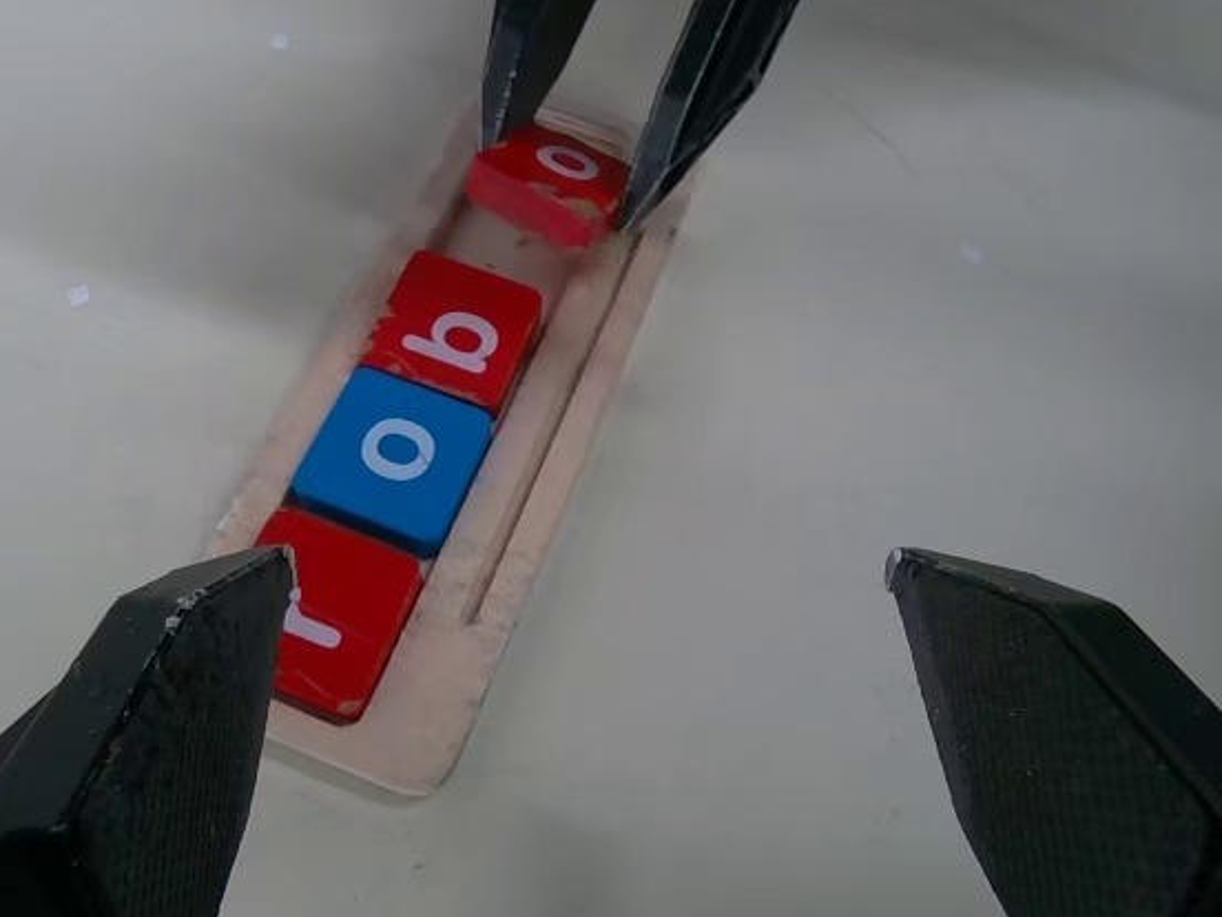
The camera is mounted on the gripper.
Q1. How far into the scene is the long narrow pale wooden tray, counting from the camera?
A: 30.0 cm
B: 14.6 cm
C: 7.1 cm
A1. B: 14.6 cm

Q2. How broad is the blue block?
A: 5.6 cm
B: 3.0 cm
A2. B: 3.0 cm

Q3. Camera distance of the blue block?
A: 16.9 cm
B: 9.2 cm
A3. A: 16.9 cm

